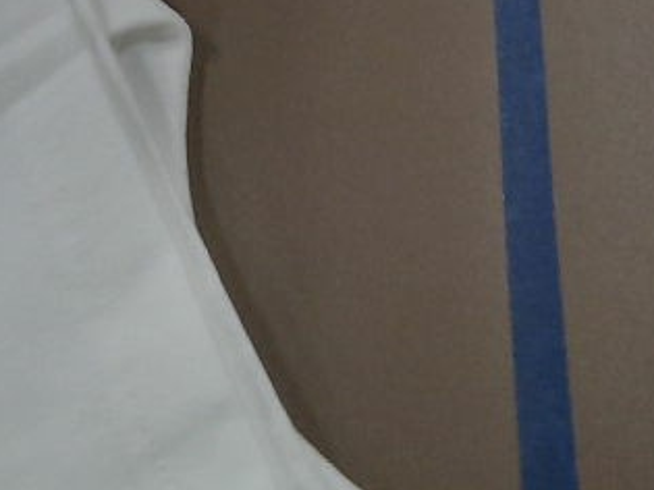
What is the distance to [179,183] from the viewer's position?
0.20 m

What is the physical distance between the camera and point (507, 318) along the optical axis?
0.607 ft

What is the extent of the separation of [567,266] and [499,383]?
0.089 ft

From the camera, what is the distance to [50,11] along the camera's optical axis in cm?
22.7

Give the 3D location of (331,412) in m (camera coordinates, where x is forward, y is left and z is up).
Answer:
(0.183, -0.001, -0.031)

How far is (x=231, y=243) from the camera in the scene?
7.83 inches

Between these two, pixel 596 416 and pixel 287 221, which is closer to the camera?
pixel 596 416

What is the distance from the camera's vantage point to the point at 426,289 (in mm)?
189

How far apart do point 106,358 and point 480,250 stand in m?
0.08

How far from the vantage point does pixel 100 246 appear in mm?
202

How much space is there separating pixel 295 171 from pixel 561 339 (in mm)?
65

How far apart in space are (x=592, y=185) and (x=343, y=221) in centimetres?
5.1

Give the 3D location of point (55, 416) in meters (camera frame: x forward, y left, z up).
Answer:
(0.189, 0.052, -0.033)

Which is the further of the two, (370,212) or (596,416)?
(370,212)

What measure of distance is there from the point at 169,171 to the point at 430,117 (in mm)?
57

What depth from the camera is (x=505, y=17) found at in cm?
21.1

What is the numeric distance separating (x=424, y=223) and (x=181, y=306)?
52mm

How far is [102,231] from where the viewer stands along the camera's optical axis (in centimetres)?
20.3

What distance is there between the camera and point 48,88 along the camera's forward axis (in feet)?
0.72

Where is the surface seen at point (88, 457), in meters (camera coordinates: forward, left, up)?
(0.184, 0.045, -0.040)

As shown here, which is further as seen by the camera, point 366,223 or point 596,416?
point 366,223
